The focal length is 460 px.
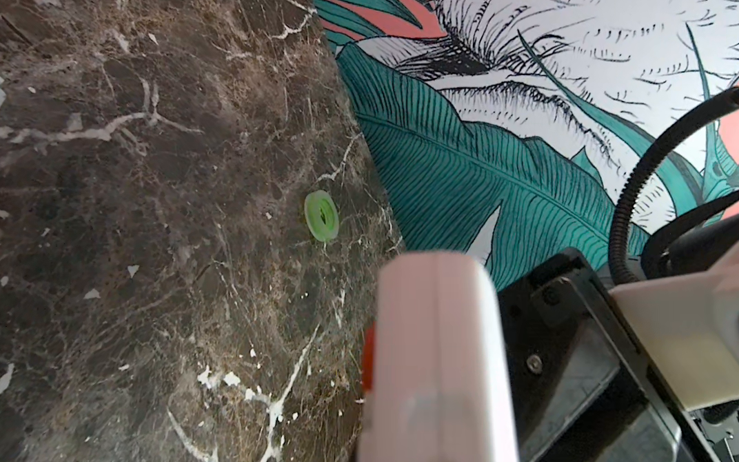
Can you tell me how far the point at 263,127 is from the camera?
1.500 feet

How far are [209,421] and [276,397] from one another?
71 mm

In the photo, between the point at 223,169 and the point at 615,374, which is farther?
the point at 223,169

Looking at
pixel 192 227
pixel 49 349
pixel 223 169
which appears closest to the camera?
pixel 49 349

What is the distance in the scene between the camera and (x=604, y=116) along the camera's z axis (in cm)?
67.0

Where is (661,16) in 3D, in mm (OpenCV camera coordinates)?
(420, -288, 600)

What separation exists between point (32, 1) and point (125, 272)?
14.9 cm

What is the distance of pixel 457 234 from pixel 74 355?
0.631 meters

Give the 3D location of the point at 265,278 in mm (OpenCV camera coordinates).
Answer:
(-84, 34, 405)

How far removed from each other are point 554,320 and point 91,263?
23.9 centimetres

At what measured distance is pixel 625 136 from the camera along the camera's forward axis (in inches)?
26.50

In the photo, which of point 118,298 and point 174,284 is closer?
point 118,298

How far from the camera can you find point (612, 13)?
2.024 feet

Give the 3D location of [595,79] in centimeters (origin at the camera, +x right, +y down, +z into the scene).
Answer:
(34.4, -21.6, 65.5)

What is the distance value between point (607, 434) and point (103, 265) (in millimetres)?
260

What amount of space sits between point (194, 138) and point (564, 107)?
550 millimetres

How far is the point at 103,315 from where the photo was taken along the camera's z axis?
0.270 m

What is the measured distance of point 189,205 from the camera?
34.4 cm

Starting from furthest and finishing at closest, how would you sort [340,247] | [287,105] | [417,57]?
1. [417,57]
2. [340,247]
3. [287,105]

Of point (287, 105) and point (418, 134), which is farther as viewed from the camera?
point (418, 134)

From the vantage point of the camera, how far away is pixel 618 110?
663 millimetres

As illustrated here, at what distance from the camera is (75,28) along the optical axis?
293 millimetres

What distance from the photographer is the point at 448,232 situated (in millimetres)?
808
